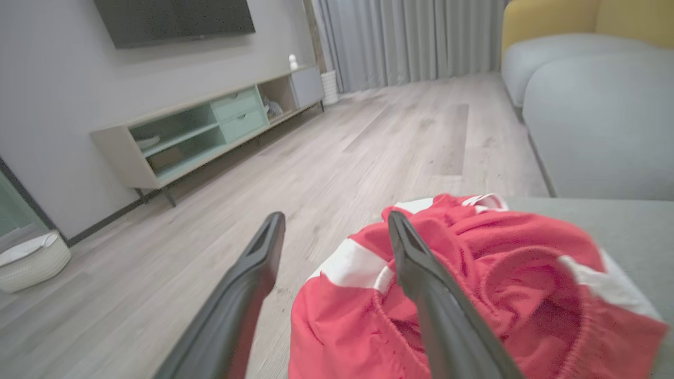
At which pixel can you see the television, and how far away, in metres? (174,20), 1.67 meters
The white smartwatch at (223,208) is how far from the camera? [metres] No white smartwatch in view
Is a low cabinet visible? Yes
